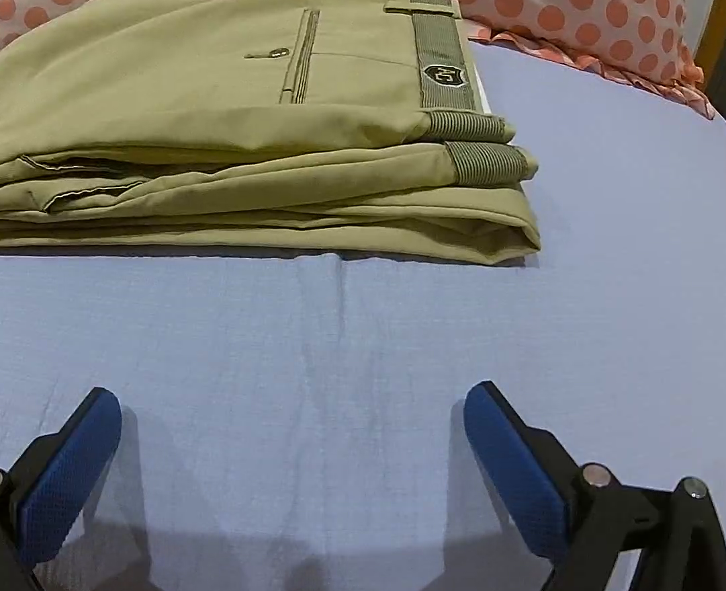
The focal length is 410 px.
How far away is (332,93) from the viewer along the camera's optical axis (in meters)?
0.178

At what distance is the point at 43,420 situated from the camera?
96mm

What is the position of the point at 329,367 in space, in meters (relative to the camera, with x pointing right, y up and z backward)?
(-0.010, -0.022, -0.124)

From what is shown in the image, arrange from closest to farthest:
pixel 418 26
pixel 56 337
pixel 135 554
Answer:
pixel 135 554, pixel 56 337, pixel 418 26

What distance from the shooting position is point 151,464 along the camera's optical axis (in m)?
0.098

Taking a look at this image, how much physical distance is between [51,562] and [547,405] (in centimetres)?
15.9

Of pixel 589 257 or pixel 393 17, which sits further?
pixel 393 17

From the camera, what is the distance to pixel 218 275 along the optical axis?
0.449 feet

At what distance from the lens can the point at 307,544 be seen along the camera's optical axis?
94 millimetres

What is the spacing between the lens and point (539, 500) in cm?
7.2

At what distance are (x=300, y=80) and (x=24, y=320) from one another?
0.540ft

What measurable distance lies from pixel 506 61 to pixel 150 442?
349 mm

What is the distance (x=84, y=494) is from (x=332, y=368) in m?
0.079

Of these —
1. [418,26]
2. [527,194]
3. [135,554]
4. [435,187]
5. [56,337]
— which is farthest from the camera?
[418,26]

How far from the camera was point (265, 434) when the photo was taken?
0.358ft

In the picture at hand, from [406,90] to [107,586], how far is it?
236 millimetres

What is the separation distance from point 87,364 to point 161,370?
0.087 feet

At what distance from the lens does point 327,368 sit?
0.123m

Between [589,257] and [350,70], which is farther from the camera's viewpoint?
[350,70]

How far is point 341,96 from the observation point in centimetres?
17.7

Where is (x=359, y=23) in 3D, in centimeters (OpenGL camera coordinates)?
(0.5, 17.8, -23.1)

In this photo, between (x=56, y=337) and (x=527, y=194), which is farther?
(x=527, y=194)

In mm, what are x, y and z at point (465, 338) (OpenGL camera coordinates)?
(35, -14, -136)
